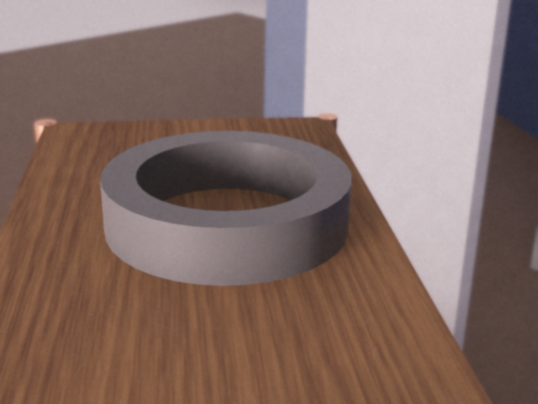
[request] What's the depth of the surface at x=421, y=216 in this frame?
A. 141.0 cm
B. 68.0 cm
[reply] A
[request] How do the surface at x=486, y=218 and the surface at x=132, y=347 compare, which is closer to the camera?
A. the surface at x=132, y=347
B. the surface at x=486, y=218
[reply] A
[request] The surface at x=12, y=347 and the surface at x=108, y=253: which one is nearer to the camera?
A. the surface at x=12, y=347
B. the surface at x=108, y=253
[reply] A
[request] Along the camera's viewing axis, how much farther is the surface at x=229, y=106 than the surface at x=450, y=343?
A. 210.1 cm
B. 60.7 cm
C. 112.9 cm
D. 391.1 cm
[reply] D
